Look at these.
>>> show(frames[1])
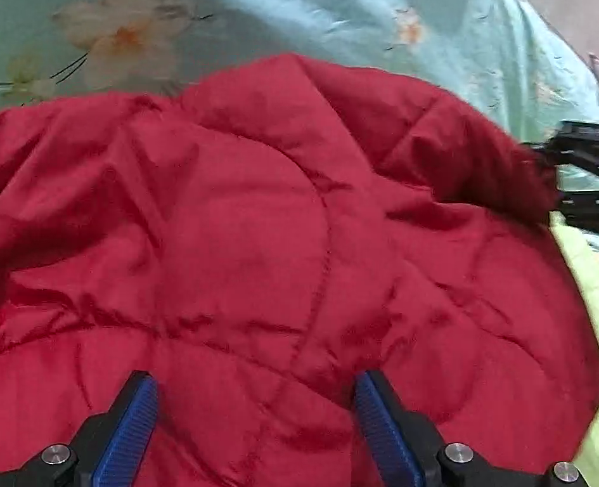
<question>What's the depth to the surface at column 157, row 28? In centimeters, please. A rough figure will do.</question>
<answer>24 centimetres</answer>
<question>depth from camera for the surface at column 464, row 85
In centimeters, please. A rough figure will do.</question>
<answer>37 centimetres</answer>
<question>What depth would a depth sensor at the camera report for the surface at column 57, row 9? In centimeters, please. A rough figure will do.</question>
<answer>20 centimetres</answer>
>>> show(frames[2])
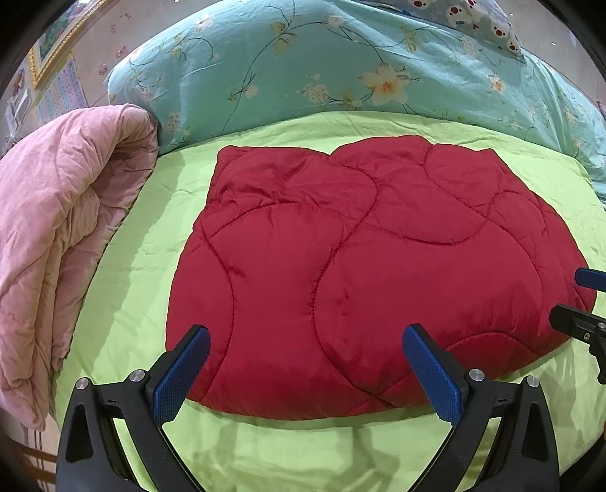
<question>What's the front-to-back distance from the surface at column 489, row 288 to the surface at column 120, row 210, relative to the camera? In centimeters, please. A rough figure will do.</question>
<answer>36 centimetres</answer>
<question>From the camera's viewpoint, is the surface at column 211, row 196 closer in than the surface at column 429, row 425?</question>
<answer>no</answer>
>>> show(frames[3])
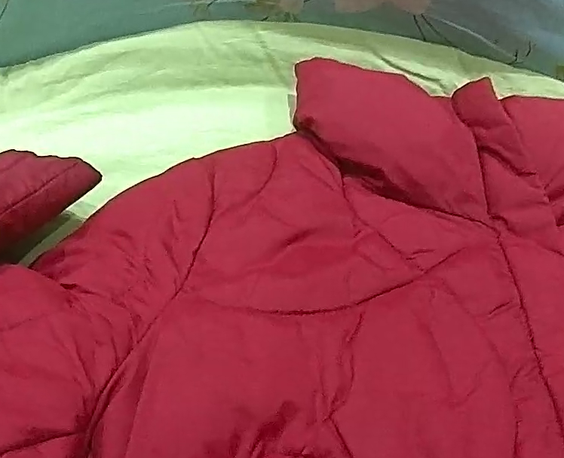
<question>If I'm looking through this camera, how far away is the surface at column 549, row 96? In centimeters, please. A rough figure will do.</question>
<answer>40 centimetres</answer>
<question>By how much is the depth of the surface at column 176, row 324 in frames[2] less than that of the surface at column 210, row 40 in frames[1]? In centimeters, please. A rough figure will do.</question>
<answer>7 centimetres</answer>
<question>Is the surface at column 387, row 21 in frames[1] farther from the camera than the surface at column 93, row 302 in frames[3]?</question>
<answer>yes</answer>
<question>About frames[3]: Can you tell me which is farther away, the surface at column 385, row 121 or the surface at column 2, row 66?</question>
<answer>the surface at column 2, row 66</answer>
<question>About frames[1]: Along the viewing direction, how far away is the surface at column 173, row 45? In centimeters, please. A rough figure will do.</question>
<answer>25 centimetres</answer>
